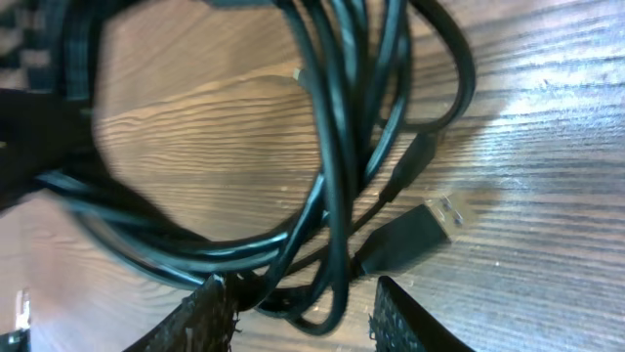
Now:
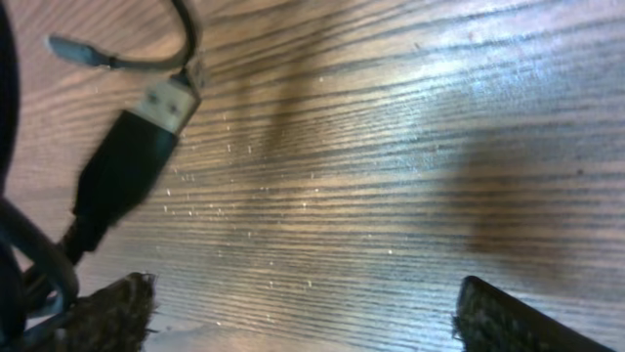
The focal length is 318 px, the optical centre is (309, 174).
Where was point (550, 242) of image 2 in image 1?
out of view
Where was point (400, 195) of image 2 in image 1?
[514, 213]
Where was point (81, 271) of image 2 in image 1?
hidden
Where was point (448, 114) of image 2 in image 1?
[572, 145]
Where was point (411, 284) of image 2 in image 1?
[516, 296]
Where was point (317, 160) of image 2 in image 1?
[433, 175]
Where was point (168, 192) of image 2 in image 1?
[284, 188]
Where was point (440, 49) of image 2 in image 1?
[570, 86]
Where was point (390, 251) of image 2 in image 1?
[497, 263]
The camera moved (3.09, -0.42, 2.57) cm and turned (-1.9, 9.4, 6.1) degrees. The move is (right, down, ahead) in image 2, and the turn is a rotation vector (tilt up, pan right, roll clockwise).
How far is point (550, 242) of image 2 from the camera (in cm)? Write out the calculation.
Same point in image 1: out of view, so can't triangulate
Depth by eye ≈ 10.5 cm
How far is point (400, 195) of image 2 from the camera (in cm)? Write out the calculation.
Same point in image 1: (514, 213)
Lens distortion: small
Corrected for the turn = (514, 213) rotated by (1.9, -9.4, -6.1) degrees = (448, 182)
Shift in x = 448 − 400 = 48 px
Pixels from centre = 448 − 309 = 139 px
Depth = (focal length × move right − pixels from centre × move ahead) / shift = (318 × 3.09 − 139 × 2.57) / 48 = (982.62 − 357.23) / 48 = 625.39 / 48 = 13.0 cm
